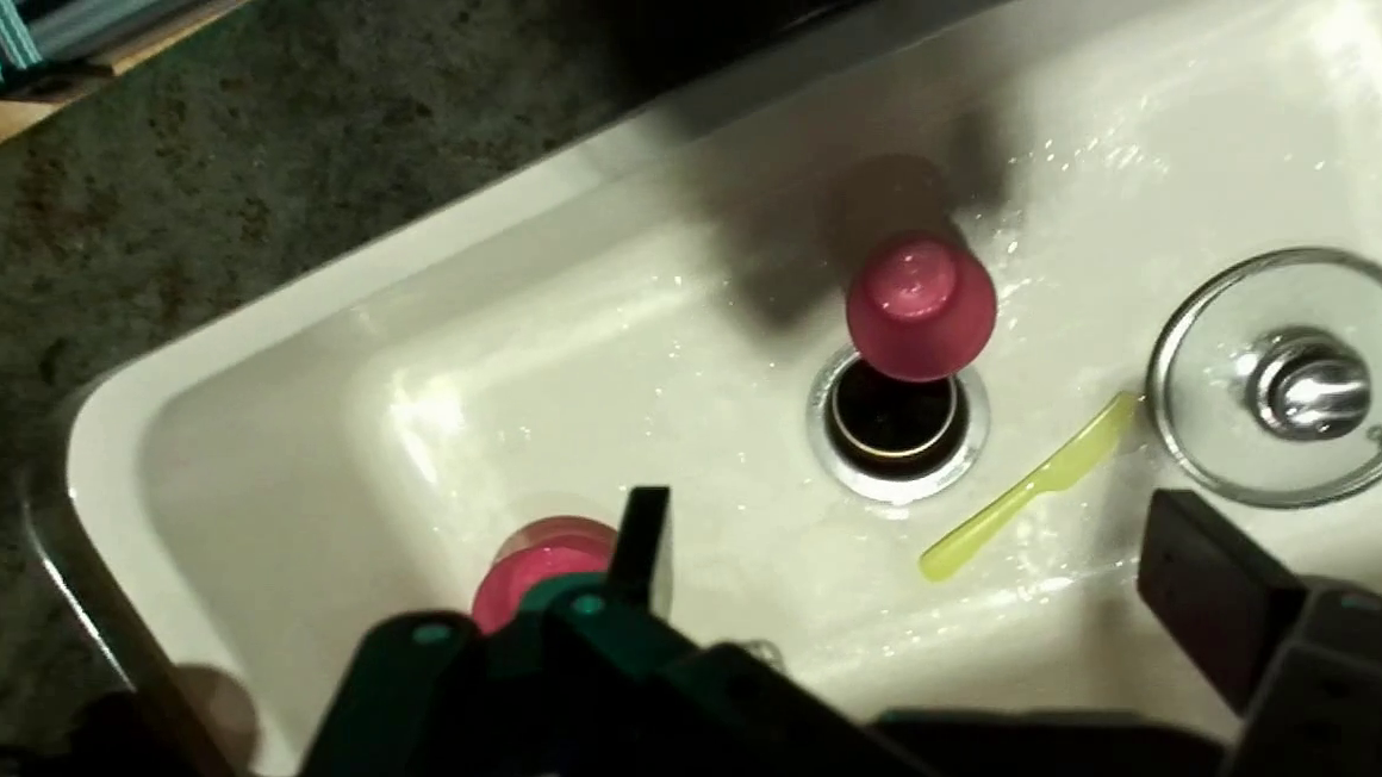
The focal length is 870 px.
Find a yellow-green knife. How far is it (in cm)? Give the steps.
Pixel: (1028, 488)
Edge pixels: (927, 578), (1139, 404)
Span in pixels = sqrt((1139 - 927)^2 + (578 - 404)^2) = 274 px
Actual span ≈ 16.9 cm
Depth = focal length * actual span / span in pixels = 870 * 16.9 / 274 = 53.7 cm
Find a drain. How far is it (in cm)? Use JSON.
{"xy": [897, 429], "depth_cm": 55.1}
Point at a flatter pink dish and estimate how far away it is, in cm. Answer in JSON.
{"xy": [540, 571], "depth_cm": 58.3}
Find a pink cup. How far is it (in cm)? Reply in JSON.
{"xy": [919, 308], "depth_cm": 43.2}
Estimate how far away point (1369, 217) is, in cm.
47.0
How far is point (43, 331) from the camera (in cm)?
36.4
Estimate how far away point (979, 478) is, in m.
0.550
